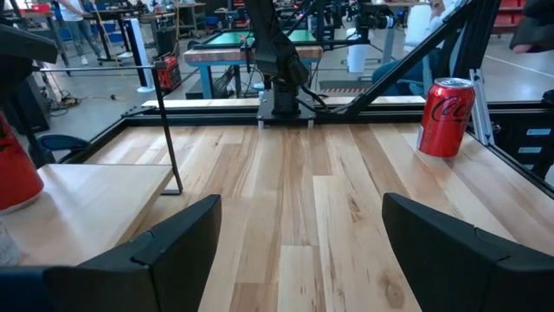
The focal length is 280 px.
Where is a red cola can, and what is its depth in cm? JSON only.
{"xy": [451, 96], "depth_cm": 42.0}
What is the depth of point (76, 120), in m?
2.975
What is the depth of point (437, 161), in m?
0.467
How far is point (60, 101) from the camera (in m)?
3.465
